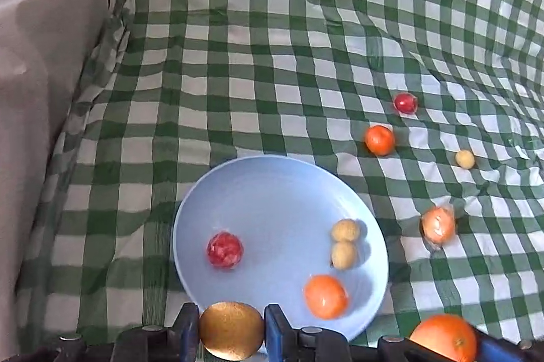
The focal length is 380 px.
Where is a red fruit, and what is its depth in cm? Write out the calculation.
Location: (225, 250)
Endpoints: (206, 250), (243, 250)
Apparent span = 243 - 206 = 37 px
Real span ≈ 3.0 cm
Depth = focal length · real span / apparent span = 380 · 3.0 / 37 = 30.8 cm
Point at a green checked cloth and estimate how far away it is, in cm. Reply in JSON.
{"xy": [273, 17], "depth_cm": 50.4}
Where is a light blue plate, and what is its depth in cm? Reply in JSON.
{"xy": [282, 205], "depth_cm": 36.6}
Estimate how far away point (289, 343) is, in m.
0.102
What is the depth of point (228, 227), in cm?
34.4
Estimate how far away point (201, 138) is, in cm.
40.1
